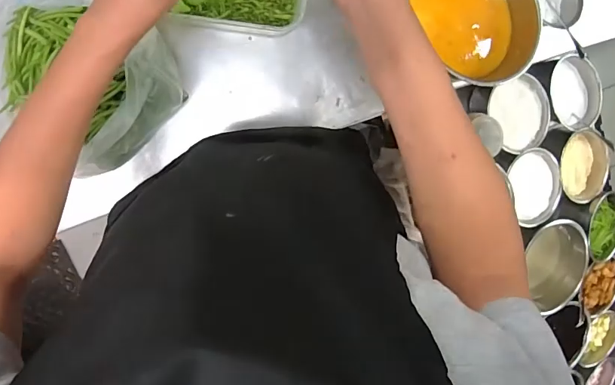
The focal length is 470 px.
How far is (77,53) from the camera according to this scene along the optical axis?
0.326m

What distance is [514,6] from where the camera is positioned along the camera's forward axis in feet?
1.855

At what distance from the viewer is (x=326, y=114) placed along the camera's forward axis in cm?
64.1

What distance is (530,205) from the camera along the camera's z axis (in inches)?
28.93

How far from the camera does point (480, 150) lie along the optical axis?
377 mm

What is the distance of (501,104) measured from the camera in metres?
0.662

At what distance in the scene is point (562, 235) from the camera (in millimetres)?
794

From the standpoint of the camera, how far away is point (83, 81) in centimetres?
32.9

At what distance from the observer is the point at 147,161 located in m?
0.664
